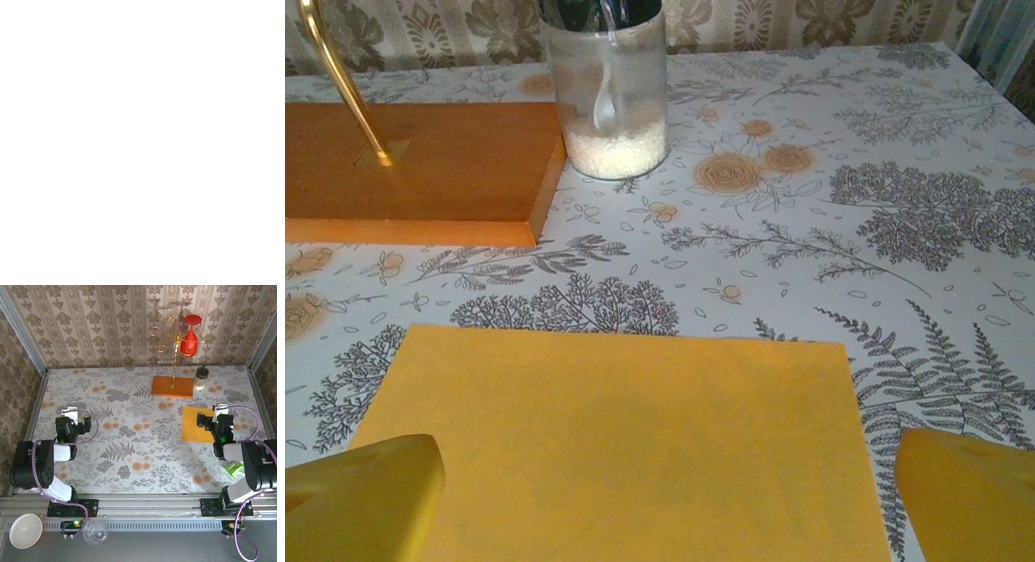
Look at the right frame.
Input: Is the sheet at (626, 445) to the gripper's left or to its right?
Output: left
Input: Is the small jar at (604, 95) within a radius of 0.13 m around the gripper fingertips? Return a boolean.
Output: false
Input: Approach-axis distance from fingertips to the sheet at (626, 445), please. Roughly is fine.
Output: 6 cm
